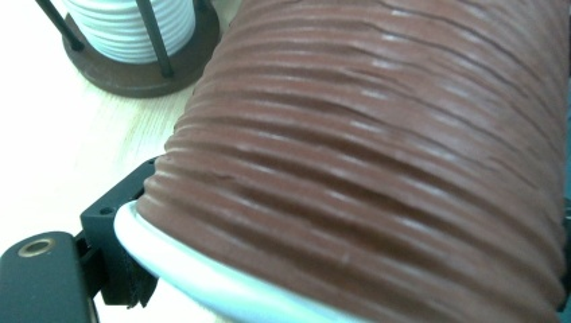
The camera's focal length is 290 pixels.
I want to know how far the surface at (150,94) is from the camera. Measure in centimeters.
19.9 centimeters.

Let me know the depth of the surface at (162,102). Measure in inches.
8.0 inches.

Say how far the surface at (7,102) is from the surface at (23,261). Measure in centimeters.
18.9 centimeters.

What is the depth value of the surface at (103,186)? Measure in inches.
7.0 inches.

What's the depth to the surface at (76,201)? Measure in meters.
0.172 meters.

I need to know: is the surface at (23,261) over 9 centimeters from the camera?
No.

